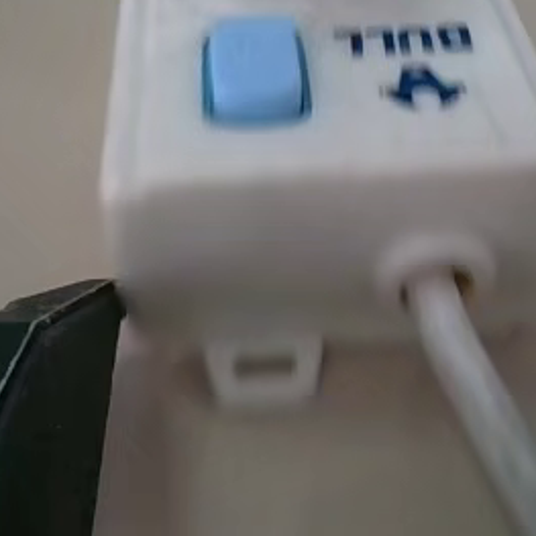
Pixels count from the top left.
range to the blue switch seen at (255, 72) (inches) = 3.8
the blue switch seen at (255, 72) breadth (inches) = 0.5
